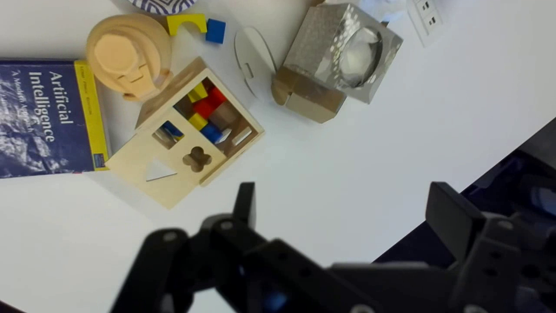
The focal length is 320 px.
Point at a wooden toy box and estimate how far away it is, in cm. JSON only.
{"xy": [173, 93], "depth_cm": 45.5}
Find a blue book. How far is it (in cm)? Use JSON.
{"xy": [44, 117], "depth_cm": 47.9}
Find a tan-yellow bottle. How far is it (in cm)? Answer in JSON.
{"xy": [126, 57], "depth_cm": 31.8}
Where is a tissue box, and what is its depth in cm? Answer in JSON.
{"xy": [334, 52], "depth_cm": 45.8}
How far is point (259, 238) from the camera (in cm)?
10.6
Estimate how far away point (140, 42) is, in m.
0.336
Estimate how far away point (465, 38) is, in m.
0.683
